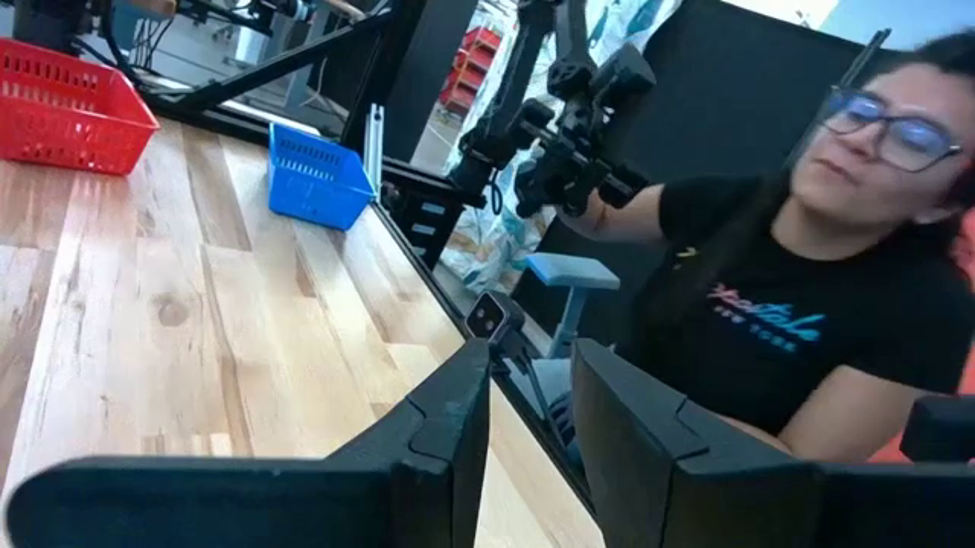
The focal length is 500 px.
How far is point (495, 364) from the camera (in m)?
0.471
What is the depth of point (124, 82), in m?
0.473
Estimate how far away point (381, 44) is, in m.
0.687
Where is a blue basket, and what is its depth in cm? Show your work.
Pixel: (323, 192)
Opposite edges: (269, 166), (373, 194)
Span in the image = sqrt((373 - 269)^2 + (194 - 166)^2) = 108 px
Physical span: about 10.9 cm
Depth = focal length * physical span / span in the image = 500 * 10.9 / 108 = 50.5 cm
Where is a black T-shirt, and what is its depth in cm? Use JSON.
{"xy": [797, 317], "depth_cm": 53.1}
